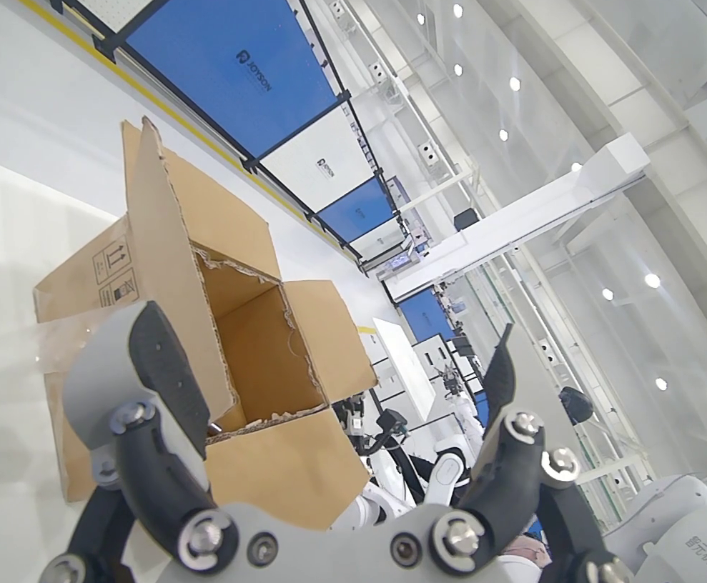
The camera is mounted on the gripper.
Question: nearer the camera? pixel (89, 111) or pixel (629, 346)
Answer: pixel (89, 111)

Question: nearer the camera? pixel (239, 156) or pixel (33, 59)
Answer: pixel (33, 59)

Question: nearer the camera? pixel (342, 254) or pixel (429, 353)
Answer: pixel (429, 353)

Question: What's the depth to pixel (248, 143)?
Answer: approximately 3.00 metres

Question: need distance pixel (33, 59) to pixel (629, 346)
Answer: approximately 8.31 metres

